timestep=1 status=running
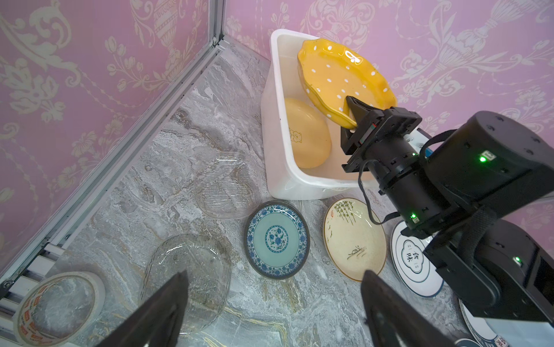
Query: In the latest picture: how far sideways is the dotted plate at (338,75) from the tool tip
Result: The off-center distance of the dotted plate at (338,75) from the gripper centerline is 4.7 inches right.
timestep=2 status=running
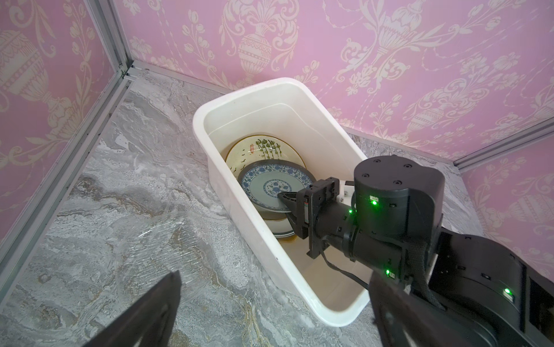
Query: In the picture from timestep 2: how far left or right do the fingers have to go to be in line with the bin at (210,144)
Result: The off-center distance of the bin at (210,144) from the gripper centerline is 3.3 inches left.
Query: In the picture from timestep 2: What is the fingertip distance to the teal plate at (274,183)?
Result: The gap between the jaw tips and the teal plate at (274,183) is about 11.8 inches.
